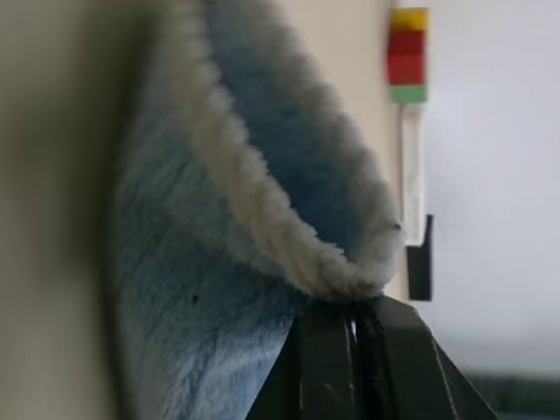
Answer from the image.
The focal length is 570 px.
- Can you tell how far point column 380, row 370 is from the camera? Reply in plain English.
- From where the picture was taken, point column 380, row 370 is about 6.8 cm away.
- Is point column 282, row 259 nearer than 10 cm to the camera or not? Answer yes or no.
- Yes
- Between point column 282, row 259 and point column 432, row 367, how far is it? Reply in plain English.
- The estimated distance from point column 282, row 259 to point column 432, row 367 is 2.6 cm.
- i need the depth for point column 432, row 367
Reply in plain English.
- The range from the camera to point column 432, row 367 is 6.8 cm.
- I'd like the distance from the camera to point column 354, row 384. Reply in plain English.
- Measured from the camera, point column 354, row 384 is 6.7 cm away.
